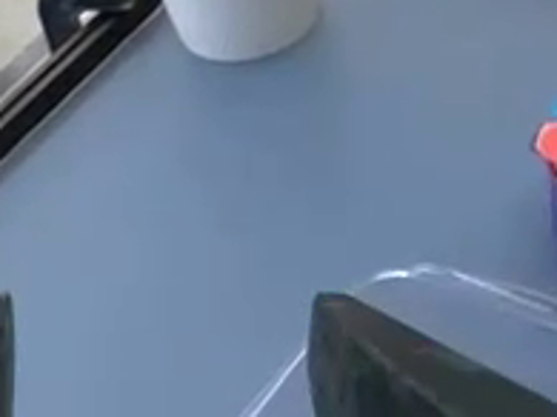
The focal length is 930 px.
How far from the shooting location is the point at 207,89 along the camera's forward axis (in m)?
0.58

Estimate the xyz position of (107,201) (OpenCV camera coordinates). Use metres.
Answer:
(-0.099, -0.004, 0.526)

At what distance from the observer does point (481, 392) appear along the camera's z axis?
0.278ft

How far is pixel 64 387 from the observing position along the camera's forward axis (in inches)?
17.35

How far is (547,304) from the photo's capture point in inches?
17.36

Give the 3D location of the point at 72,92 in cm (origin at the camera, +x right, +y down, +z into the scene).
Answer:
(-13.7, -7.7, 60.1)

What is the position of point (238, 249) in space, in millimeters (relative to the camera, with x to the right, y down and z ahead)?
(-23, 21, 487)

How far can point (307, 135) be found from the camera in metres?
0.54

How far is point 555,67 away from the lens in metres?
0.55

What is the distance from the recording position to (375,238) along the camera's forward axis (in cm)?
48.1

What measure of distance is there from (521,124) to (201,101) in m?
0.18

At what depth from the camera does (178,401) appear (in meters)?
0.43

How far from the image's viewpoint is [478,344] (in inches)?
16.98
